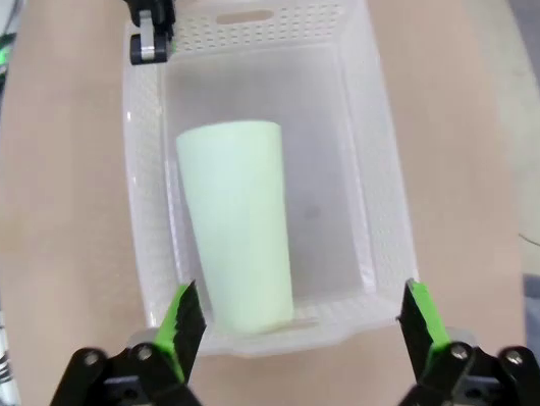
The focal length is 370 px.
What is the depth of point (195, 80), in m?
0.360
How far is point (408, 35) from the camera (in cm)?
39.8
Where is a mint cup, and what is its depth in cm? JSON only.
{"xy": [231, 160], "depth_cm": 23.5}
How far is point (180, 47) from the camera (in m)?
0.338
